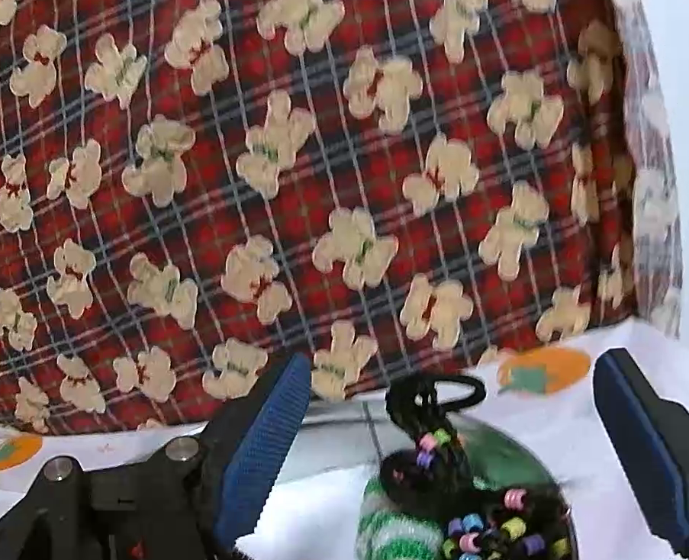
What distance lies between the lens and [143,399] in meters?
0.454

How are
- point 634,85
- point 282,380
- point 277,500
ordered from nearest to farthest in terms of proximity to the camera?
point 282,380, point 277,500, point 634,85

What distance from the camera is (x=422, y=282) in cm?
43.0

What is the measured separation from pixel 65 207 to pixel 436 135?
14.09 inches

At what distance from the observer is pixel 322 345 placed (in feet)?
1.455

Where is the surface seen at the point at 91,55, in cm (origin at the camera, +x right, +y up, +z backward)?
(-25.3, 19.6, -36.1)

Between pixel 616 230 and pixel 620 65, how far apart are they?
0.529 feet

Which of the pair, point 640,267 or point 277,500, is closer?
point 277,500

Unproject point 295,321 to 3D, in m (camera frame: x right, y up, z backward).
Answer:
(-0.046, -0.039, -0.434)

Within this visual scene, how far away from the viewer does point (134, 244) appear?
399 mm

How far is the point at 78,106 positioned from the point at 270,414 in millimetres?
405

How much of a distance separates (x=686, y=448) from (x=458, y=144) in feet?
1.220

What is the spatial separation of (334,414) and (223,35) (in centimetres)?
31.1

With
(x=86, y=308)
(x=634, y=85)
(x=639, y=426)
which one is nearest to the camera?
(x=639, y=426)

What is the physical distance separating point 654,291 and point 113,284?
1.719ft

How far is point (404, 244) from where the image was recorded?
41.9cm

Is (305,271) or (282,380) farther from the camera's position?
(305,271)

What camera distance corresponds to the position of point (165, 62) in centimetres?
35.6

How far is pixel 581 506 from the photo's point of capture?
8.86 inches

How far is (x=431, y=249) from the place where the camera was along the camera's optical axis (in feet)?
1.386

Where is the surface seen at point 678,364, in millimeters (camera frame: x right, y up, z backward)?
(275, -80, -318)

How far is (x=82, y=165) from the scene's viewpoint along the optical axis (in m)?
0.380

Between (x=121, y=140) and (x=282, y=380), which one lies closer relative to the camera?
(x=282, y=380)
